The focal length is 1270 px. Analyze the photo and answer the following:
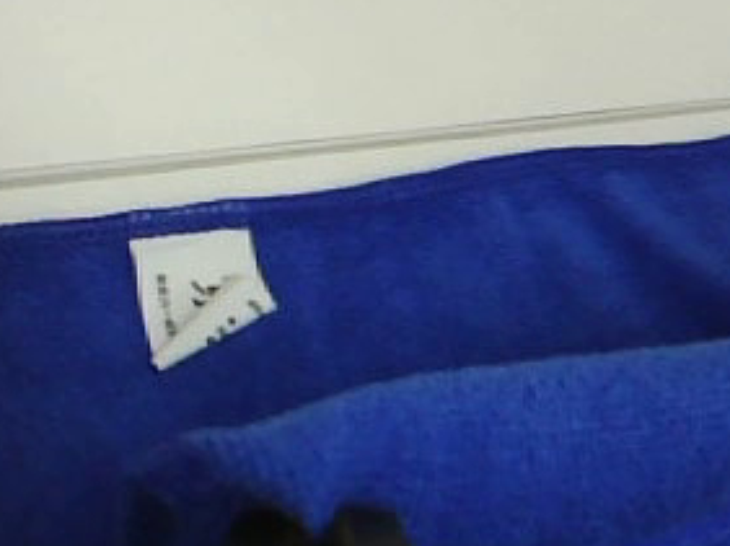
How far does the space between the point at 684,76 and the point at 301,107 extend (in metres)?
0.103

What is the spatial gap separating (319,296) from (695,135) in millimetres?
112

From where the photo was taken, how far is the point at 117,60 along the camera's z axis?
26.3cm

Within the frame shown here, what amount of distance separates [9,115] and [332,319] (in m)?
0.075

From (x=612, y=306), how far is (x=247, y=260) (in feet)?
0.263

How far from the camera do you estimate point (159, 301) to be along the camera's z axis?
23.8cm

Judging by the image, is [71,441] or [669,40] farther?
[669,40]

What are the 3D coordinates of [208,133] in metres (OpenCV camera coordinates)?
(-0.032, -0.029, 0.262)

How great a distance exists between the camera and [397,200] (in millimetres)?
268

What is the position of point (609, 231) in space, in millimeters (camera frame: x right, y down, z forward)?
(53, -9, 282)

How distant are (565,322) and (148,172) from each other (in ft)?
0.300

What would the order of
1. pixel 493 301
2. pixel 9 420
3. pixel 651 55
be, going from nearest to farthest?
pixel 9 420
pixel 493 301
pixel 651 55

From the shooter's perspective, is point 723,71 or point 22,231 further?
point 723,71

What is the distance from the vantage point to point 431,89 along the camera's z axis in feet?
0.947

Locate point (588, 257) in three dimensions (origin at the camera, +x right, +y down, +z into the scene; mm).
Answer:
(48, -3, 278)

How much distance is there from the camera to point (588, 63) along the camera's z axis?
0.310 metres

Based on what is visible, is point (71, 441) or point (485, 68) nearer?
point (71, 441)

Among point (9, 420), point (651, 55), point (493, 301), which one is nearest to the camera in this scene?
point (9, 420)

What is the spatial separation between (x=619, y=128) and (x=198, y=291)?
116mm

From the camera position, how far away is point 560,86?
303 millimetres

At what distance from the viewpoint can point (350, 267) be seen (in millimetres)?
256

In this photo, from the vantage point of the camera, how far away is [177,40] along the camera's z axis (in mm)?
271

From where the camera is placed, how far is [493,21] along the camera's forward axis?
0.305 meters
